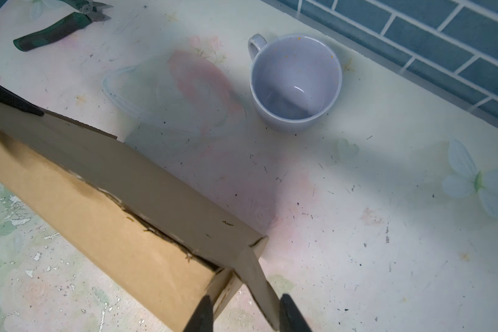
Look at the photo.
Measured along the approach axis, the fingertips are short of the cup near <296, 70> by 11.7 inches.
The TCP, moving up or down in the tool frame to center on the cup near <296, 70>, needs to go 3.7 inches up.
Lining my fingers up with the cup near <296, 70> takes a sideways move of 3.2 inches right.
